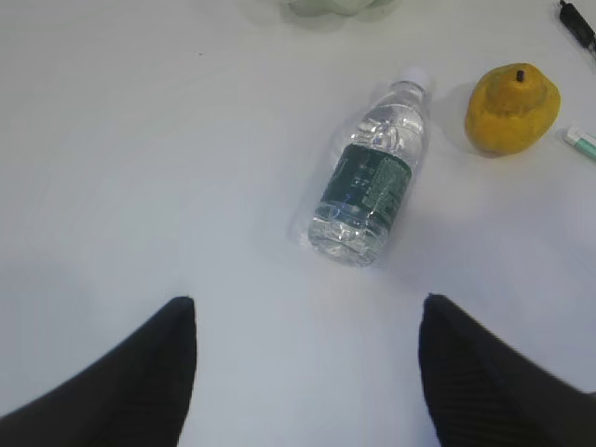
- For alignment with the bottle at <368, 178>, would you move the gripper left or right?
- Right
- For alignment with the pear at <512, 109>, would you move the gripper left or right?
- Right
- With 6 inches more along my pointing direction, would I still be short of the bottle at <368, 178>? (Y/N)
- Y
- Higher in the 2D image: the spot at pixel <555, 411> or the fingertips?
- The fingertips
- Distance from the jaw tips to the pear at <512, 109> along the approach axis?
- 0.254 meters
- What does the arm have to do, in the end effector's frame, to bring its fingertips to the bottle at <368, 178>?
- Right: 0.049 meters / down: 0.030 meters / forward: 0.229 meters
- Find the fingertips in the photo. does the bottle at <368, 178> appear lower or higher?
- Higher
